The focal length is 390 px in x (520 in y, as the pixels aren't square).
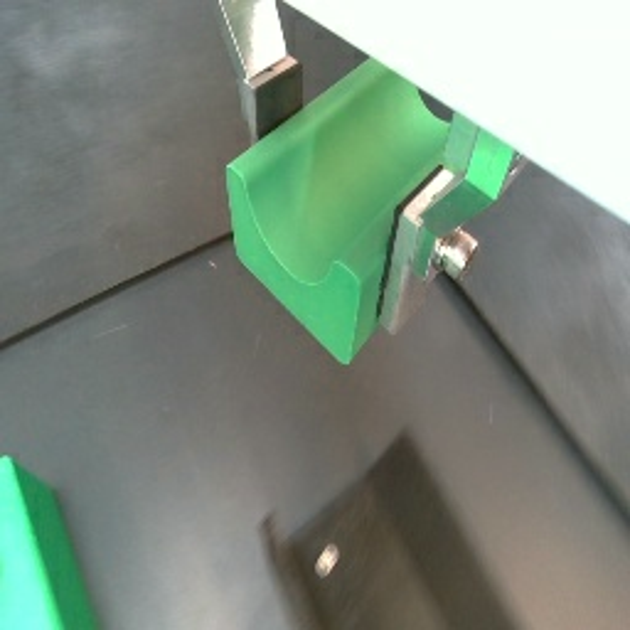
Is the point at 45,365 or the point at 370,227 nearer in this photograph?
the point at 370,227

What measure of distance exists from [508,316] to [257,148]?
256 mm

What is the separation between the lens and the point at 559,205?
0.300m

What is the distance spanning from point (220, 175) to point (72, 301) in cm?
14.9

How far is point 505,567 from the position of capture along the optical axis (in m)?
0.252

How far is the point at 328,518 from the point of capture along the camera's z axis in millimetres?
256

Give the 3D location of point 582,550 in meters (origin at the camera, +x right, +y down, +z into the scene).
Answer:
(0.186, 0.118, 0.258)

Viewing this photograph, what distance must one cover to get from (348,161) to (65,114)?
0.846 feet

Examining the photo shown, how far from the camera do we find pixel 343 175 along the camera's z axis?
0.160 metres

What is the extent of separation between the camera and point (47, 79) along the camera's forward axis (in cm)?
29.2

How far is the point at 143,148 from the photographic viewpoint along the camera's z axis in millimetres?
323

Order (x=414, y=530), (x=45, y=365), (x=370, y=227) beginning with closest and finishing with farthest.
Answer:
(x=370, y=227) < (x=414, y=530) < (x=45, y=365)

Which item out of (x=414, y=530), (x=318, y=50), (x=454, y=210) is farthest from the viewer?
(x=318, y=50)

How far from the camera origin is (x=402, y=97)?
18.3 cm

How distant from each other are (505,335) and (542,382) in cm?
3.8

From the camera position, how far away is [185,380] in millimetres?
303

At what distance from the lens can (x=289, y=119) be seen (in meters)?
0.151

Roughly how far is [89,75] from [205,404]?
21.6 cm

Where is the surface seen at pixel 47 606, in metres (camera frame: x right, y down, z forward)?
(-0.130, 0.109, 0.192)

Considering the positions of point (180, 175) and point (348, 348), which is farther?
point (180, 175)

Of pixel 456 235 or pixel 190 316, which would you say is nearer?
pixel 456 235

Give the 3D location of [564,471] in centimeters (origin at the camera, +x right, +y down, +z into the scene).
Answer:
(19.0, 8.5, 28.1)

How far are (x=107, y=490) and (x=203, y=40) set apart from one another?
28.1cm
